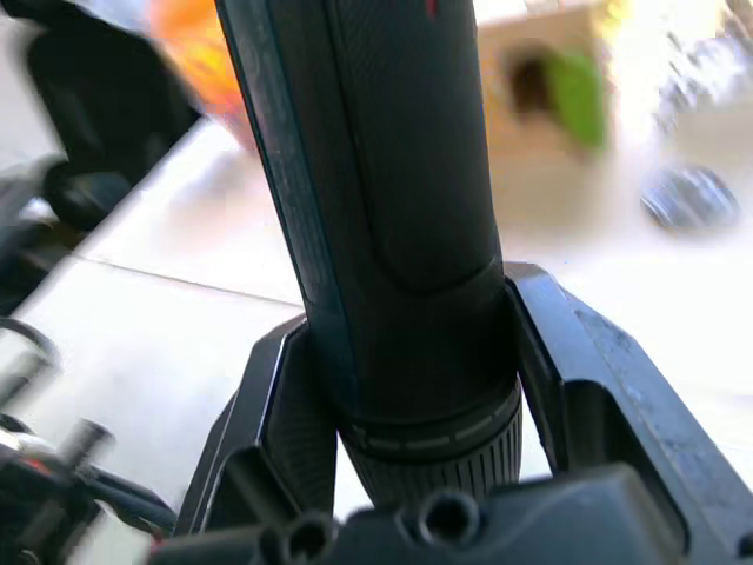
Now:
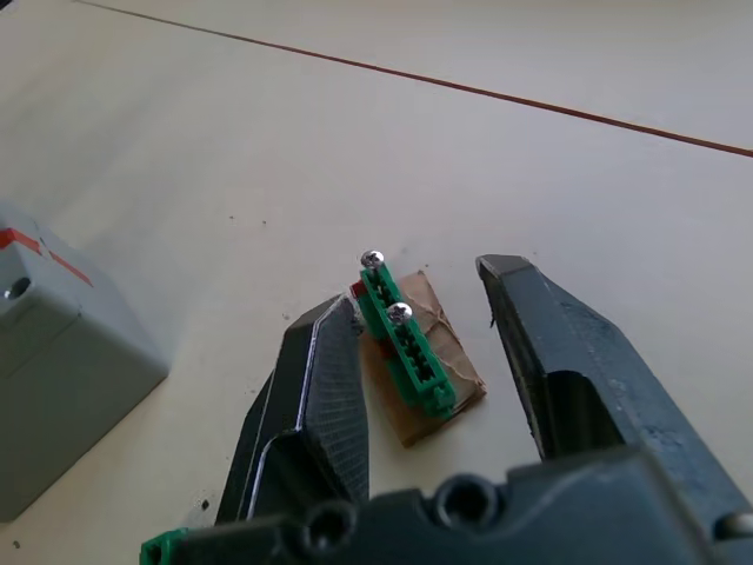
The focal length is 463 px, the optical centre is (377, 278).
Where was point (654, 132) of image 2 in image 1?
hidden
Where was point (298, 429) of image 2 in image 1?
on the gripper
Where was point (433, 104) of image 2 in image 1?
hidden
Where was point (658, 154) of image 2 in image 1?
hidden
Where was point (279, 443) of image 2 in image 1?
on the gripper
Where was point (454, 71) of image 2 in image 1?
hidden
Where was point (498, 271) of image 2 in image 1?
on the gripper
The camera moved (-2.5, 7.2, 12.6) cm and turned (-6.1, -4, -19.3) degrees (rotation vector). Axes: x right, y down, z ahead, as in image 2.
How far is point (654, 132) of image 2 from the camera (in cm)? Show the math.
Match in image 1: hidden, so can't triangulate
Estimated depth ≈ 16.0 cm
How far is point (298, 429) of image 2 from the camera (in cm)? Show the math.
Match in image 1: it moves with the camera, so can't triangulate
Estimated depth ≈ 6.4 cm
